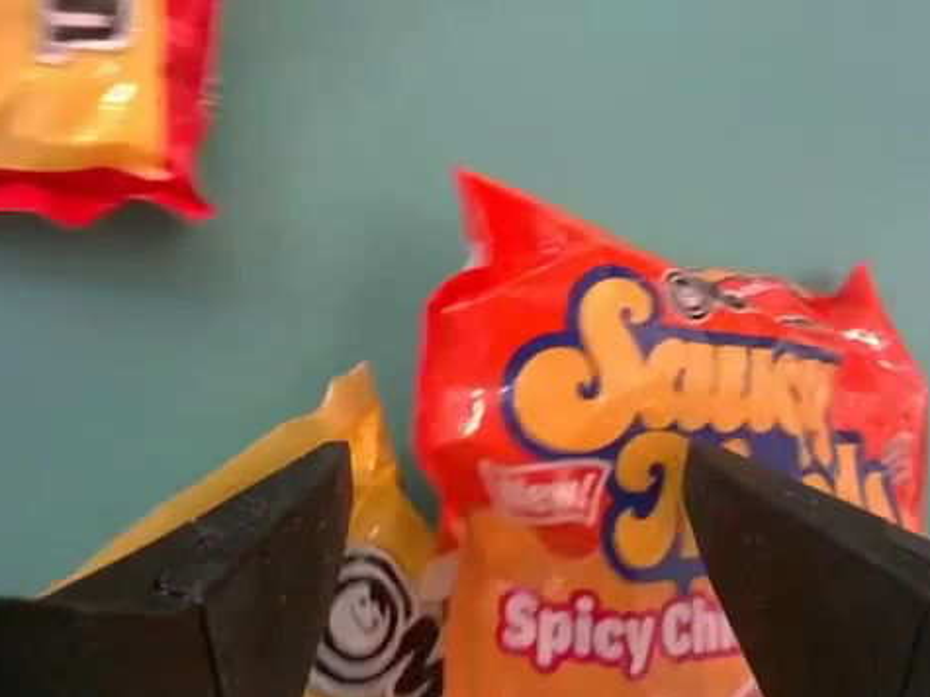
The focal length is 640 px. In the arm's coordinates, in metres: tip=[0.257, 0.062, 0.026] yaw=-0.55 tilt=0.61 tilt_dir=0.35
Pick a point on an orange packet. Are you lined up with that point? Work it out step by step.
Orange packet: at (674, 492)
Going straight down, the gripper lands at: (521, 469)
Gap right in the image ≈ 0.024 m
Gap up in the image ≈ -0.004 m
Image right, in the arm's axes = (cos(yaw), sin(yaw)) = (cos(-0.55), sin(-0.55)) = (0.853, -0.523)
Image up, in the arm's axes = (-sin(yaw), cos(yaw)) = (0.523, 0.853)
Move = gap right × image right + gap up × image up = 0.024 × (0.853, -0.523) + (-0.004) × (0.523, 0.853) = (0.018, -0.016) m
Target = tip + move = (0.257, 0.062) + (0.018, -0.016) = (0.275, 0.046) m
Distance to move = √(0.018² + (-0.016)²) = 0.024 m
Lined up (within 0.02 m)? 0.024 ≥ 0.02, so no
